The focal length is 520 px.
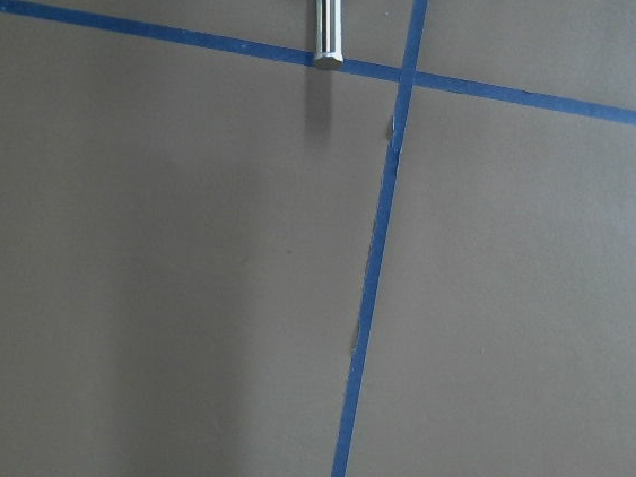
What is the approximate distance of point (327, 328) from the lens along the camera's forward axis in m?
0.38

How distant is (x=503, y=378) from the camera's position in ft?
1.25

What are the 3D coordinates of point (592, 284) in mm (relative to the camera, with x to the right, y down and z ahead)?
(204, 34, 381)

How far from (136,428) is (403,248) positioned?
233 millimetres

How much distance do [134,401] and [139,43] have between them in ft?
0.84

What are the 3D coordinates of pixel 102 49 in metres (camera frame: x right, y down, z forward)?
(-0.152, -0.133, 0.373)

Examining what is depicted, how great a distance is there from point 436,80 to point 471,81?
0.03 m

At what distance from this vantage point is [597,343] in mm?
382

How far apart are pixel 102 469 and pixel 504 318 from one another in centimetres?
31.1

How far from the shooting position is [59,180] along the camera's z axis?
1.226 feet

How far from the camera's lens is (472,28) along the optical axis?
0.38 metres

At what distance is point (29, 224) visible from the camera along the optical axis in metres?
0.37

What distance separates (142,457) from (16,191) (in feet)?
0.69

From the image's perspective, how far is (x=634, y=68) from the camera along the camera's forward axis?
1.246 ft

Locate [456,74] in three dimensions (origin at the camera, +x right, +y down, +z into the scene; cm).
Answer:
(10.1, -11.9, 37.7)

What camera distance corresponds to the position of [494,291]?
1.247 ft

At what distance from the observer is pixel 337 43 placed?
0.32 metres

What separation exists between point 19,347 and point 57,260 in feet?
0.22
